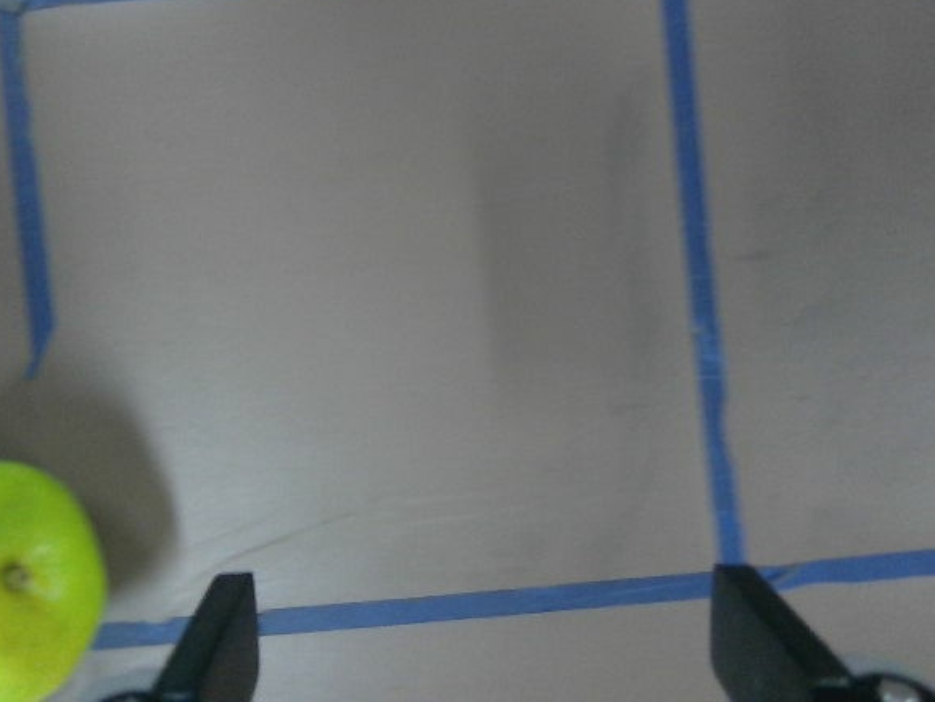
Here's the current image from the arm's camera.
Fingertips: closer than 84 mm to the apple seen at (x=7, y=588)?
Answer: no
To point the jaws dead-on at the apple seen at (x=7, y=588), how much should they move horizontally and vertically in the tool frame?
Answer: left: 148 mm, down: 40 mm
